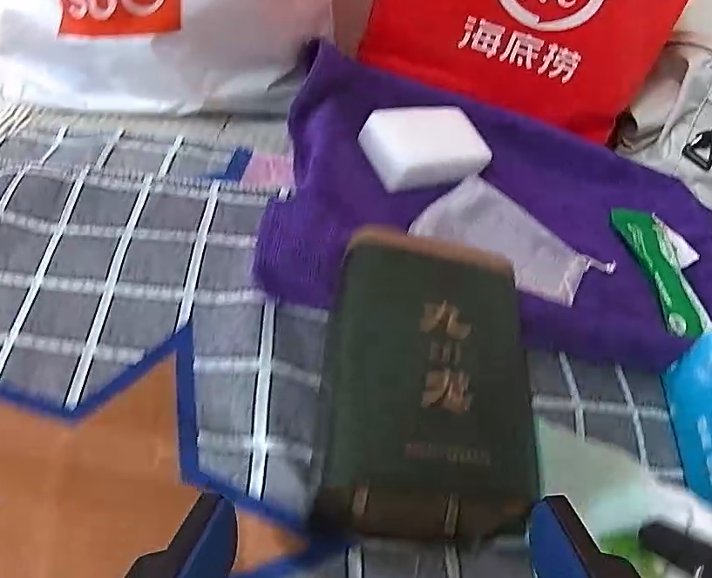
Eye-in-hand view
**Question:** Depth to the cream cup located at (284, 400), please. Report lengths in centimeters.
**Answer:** no cream cup in view

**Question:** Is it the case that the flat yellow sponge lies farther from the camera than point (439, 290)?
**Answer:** can't see any flat yellow sponge

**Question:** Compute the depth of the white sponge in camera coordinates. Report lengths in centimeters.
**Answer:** 33.9

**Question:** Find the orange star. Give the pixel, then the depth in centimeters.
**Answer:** (79, 493), 18.6 centimetres

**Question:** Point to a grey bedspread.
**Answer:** (62, 250)

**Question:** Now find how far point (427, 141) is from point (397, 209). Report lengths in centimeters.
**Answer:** 5.3

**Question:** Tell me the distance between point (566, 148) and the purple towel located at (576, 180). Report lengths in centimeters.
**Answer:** 2.9

